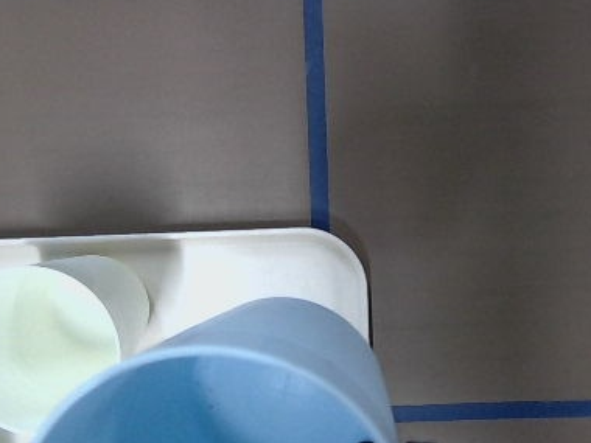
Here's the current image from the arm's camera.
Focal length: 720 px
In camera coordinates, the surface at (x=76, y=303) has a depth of 40.1 centimeters.
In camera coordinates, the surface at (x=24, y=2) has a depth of 39.0 centimeters.
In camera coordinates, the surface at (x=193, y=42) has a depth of 38.6 centimeters.
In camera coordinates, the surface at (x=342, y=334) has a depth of 19.1 centimeters.
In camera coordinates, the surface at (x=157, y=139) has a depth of 39.4 centimeters.
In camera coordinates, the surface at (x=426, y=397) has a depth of 40.2 centimeters.
